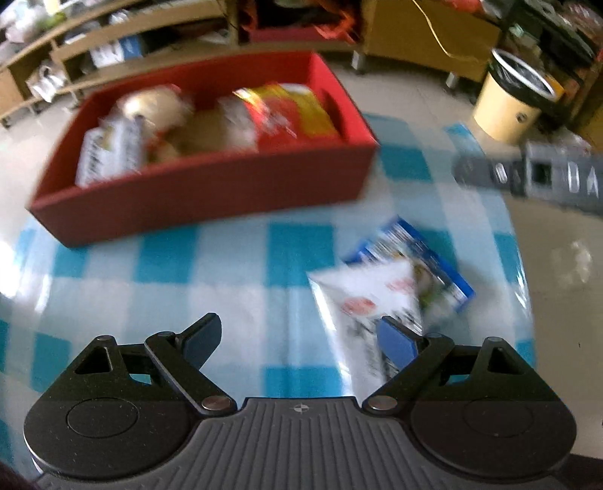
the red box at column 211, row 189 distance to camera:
7 inches.
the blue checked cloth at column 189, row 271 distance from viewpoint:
8 inches.
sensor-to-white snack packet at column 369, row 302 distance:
7 inches.
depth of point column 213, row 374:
7 inches.
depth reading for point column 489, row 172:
4 inches.
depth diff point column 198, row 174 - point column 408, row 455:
5 inches.
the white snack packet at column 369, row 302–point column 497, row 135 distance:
37 inches.
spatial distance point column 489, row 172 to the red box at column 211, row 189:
7 inches.
